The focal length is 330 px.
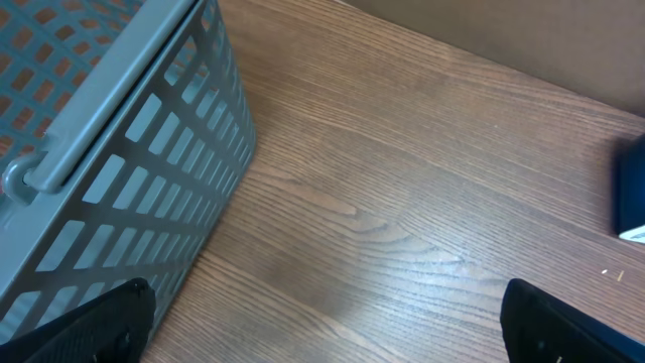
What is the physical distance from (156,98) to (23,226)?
0.09m

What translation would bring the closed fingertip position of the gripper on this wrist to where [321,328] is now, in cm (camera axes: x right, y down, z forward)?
(-0.1, 12.5, 26.1)

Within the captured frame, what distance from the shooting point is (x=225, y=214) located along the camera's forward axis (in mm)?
392

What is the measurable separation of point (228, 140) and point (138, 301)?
224 millimetres

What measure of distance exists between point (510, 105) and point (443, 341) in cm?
29.6

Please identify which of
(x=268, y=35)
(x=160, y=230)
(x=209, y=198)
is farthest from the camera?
(x=268, y=35)

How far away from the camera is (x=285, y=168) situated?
1.325ft

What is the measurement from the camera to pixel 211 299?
36.8 centimetres

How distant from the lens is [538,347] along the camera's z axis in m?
0.08

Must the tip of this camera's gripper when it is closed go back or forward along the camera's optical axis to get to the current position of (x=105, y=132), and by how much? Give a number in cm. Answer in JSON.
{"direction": "forward", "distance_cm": 3.6}

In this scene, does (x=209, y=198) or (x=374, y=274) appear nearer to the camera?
(x=209, y=198)

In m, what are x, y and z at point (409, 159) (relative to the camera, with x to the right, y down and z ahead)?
(0.104, -0.028, 0.400)

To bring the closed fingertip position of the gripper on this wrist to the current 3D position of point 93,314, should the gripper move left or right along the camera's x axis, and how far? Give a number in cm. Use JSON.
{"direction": "left", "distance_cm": 5.0}

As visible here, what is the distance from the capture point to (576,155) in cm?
39.2

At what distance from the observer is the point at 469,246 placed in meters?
0.37

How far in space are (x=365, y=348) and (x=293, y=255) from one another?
126mm

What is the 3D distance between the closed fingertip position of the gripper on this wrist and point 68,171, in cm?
10.6

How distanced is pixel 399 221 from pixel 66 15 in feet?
1.38

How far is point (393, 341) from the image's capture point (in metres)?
0.35

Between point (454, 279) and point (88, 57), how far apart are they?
19.45 inches

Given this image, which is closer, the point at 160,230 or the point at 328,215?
the point at 160,230

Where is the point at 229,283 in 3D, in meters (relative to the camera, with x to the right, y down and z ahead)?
(-0.108, 0.116, 0.372)

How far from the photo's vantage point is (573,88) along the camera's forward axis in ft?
1.34

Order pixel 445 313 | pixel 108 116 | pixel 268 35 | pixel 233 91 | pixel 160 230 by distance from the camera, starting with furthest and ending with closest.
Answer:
pixel 268 35 → pixel 445 313 → pixel 233 91 → pixel 160 230 → pixel 108 116

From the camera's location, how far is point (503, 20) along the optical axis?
379mm

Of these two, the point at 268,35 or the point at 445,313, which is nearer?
the point at 445,313

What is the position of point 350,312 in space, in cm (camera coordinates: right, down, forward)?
(2.9, 14.2, 35.9)
